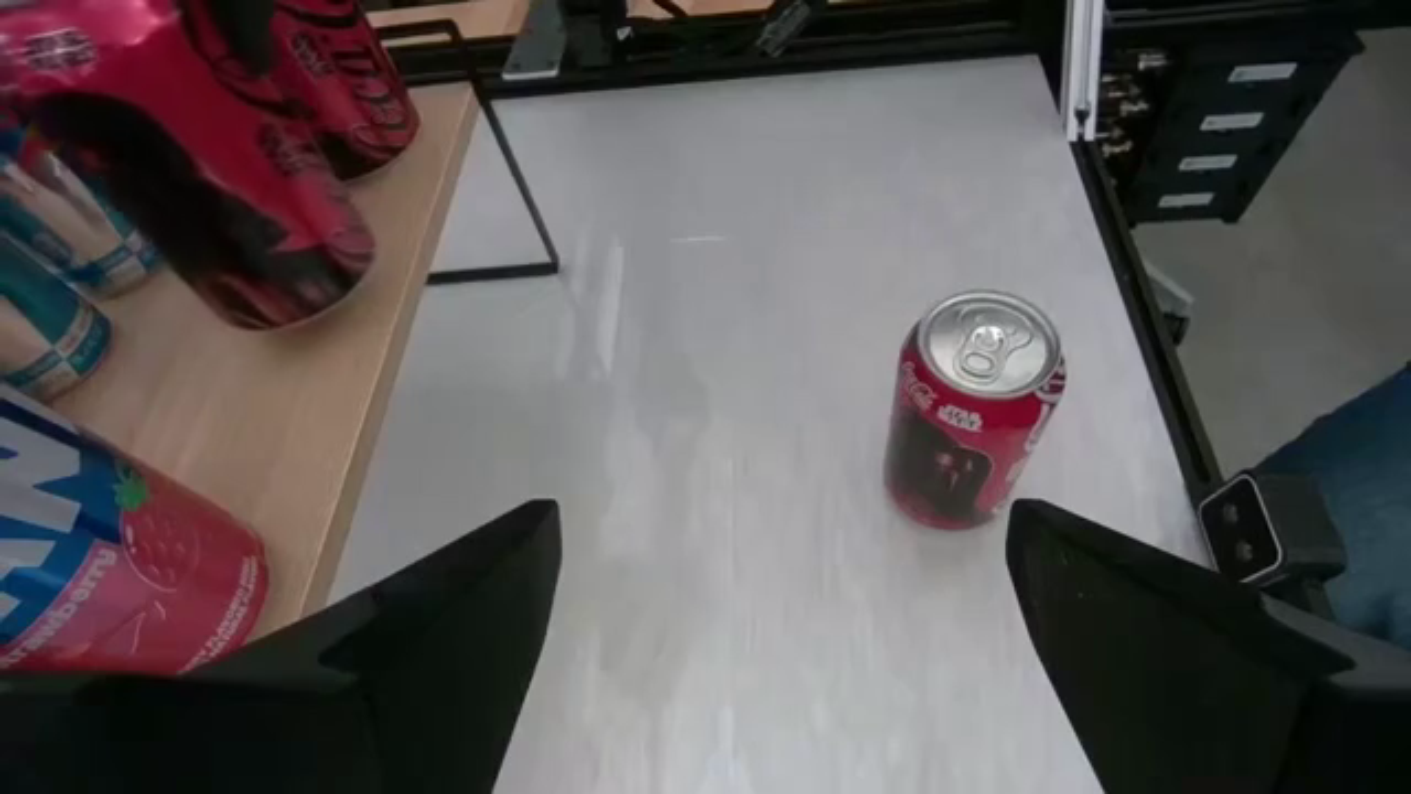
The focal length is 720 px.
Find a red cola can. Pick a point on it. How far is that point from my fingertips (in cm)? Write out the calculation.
Where the fingertips would meet: at (778, 528), depth ≈ 11.0 cm
Red cola can: at (971, 409), depth ≈ 27.5 cm
Ahead = object depth - fingertip depth = 27.5 - 11.0 = 16.5 cm
Right of the fingertips ≈ 9.0 cm
Down from the fingertips ≈ -1.7 cm
Distance = √(ahead² + right² + down²) = √(16.5² + 9.0² + (-1.7)²) = 18.9 cm
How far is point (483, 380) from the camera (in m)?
0.46
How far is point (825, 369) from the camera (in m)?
0.43
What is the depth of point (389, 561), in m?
0.40
